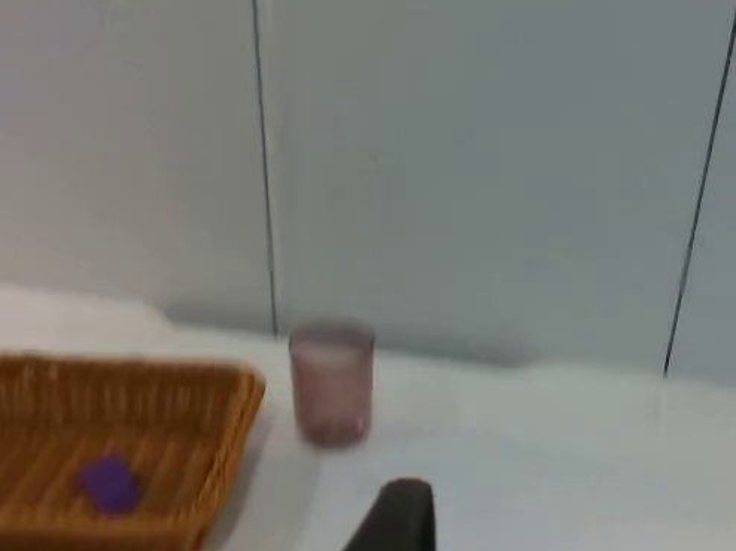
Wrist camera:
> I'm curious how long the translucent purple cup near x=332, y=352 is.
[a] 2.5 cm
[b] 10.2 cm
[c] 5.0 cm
[b]
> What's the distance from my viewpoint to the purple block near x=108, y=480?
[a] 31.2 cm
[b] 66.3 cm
[b]
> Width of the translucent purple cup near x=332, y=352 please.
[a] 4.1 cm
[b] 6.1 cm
[b]
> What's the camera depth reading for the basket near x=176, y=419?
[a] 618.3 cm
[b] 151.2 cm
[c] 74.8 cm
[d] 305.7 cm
[c]
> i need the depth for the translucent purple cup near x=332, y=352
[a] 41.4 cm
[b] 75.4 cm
[b]
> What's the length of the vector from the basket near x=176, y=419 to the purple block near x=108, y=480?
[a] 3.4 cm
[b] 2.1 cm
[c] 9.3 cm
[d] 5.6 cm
[c]
